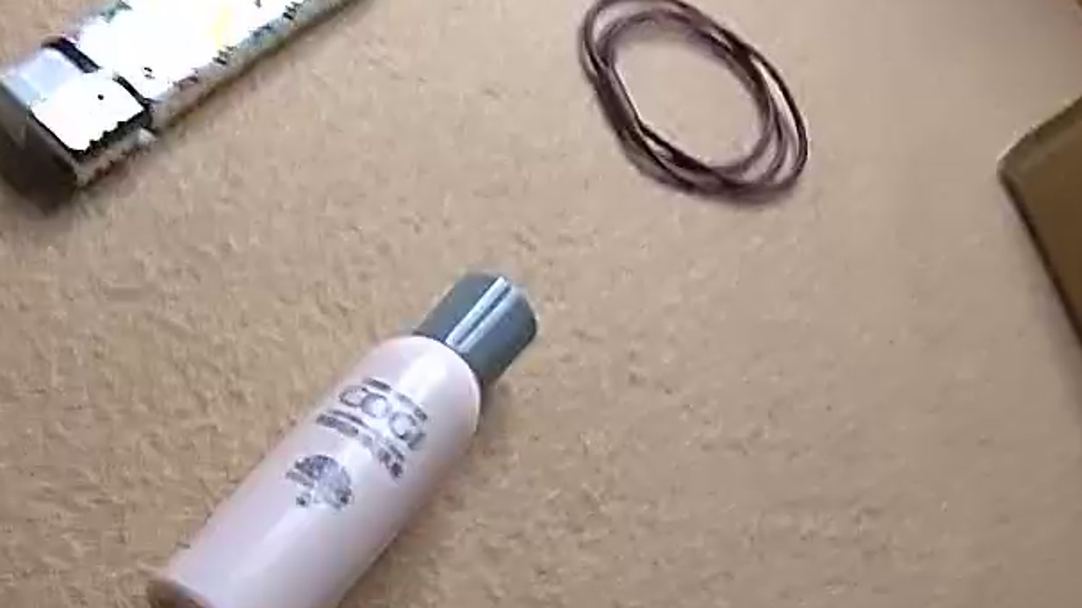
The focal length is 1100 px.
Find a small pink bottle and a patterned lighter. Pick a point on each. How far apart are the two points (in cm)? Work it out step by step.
Small pink bottle: pixel (341, 475), depth ≈ 14.2 cm
Patterned lighter: pixel (189, 47), depth ≈ 16.9 cm
Difference in the image plane ≈ 7.3 cm
Depth difference = 16.9 − 14.2 = 2.7 cm
Distance = √(difference in the image plane² + depth difference²) = √(7.3² + 2.7²) = 7.8 cm
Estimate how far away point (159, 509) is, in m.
0.15
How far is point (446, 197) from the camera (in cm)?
19.1
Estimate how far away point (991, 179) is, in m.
0.27
